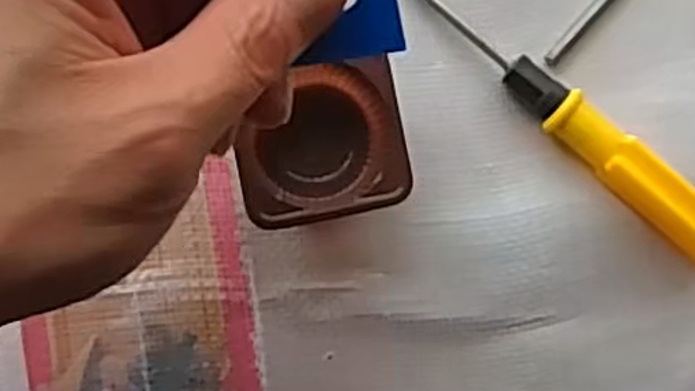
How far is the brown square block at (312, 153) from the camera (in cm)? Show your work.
Opposite edges: (236, 160), (403, 126)
Physical size ~ 5.6 cm
Size in pixels = sqrt((403 - 236)**2 + (160 - 126)**2) = 170 px
Focal length ~ 910 px
Depth = focal length * physical size / size in pixels = 910 * 5.6 / 170 = 30.0 cm
